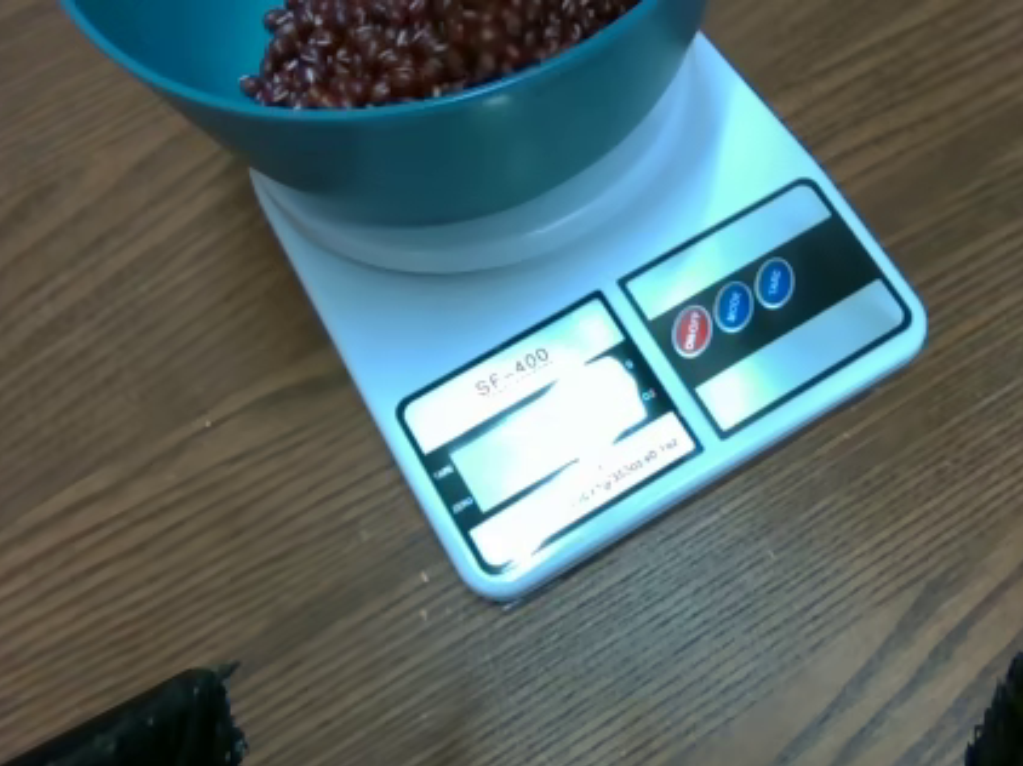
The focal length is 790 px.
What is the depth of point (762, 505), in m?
0.226
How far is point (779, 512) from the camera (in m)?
0.225
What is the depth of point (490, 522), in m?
0.212
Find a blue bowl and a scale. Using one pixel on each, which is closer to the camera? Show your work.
Blue bowl: at (432, 161), depth ~ 17.1 cm
Scale: at (599, 338), depth ~ 22.6 cm
Comparison: 17.1 < 22.6
Closer to the camera: blue bowl
